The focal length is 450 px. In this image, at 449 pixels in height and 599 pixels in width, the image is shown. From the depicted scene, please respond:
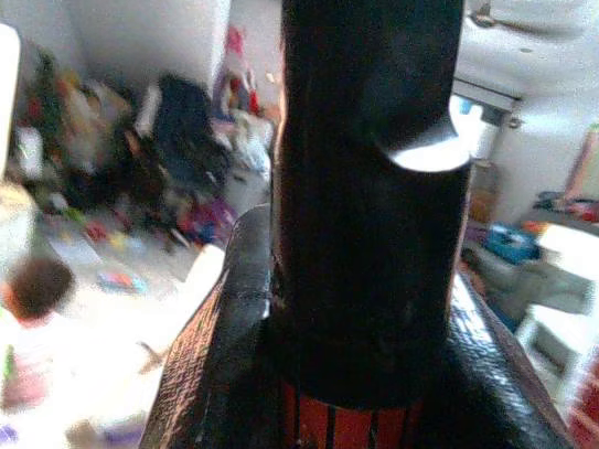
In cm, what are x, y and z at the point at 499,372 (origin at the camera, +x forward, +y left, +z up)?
(5.5, -2.5, -1.8)

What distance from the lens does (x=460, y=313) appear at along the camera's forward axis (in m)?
0.06

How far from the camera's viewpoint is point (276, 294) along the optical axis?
0.190 ft

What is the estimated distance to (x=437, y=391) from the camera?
58mm

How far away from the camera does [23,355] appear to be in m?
1.19

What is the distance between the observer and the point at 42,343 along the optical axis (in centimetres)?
123.1

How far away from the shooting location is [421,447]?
60 millimetres

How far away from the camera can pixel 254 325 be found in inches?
2.41

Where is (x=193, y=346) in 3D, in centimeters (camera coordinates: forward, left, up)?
(5.9, 1.4, -1.6)

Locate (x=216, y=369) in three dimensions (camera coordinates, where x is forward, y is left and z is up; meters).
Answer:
(0.056, 0.010, -0.018)

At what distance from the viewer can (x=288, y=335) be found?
57 millimetres

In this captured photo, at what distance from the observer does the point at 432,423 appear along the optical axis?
58mm
